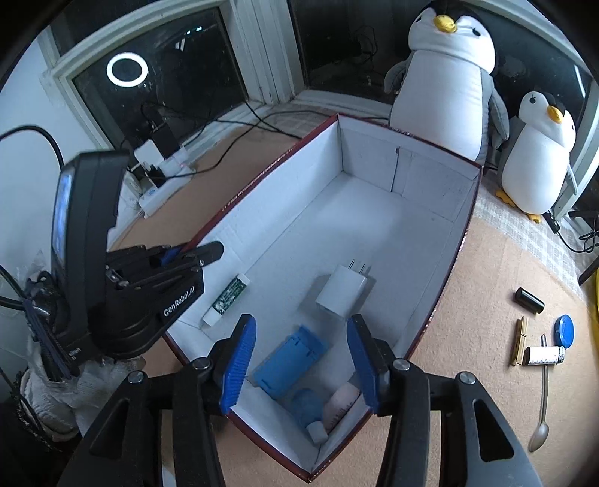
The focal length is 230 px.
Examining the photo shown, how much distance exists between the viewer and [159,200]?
1.236 ft

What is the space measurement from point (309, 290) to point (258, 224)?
9.1 cm

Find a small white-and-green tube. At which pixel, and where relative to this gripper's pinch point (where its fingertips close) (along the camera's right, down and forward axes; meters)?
(227,300), offset (-0.084, 0.009, 0.121)

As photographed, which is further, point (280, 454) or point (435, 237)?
point (435, 237)

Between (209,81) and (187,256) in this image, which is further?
(209,81)

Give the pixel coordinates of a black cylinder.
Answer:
(529,300)

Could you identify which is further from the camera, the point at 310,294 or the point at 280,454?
the point at 310,294

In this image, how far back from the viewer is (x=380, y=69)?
516mm

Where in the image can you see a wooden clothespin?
[520, 340]

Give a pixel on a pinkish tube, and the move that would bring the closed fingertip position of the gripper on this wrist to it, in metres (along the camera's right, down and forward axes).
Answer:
(339,407), offset (0.033, 0.092, 0.042)

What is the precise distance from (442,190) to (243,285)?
268 millimetres

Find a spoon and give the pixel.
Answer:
[542, 426]

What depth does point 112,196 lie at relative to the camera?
7.5cm

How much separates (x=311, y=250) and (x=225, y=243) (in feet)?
0.342

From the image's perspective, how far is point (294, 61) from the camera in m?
0.423

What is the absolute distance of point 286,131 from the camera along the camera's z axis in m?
0.432

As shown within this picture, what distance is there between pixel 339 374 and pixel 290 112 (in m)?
0.543

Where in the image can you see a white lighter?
(544, 355)

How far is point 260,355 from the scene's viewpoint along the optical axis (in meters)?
0.227

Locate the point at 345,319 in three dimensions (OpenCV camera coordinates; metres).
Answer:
(0.044, 0.058, 0.218)

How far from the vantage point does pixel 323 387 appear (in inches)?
7.95

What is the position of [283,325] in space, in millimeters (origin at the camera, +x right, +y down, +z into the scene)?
(-18, 69, 240)

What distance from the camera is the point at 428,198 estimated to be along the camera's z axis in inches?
10.40
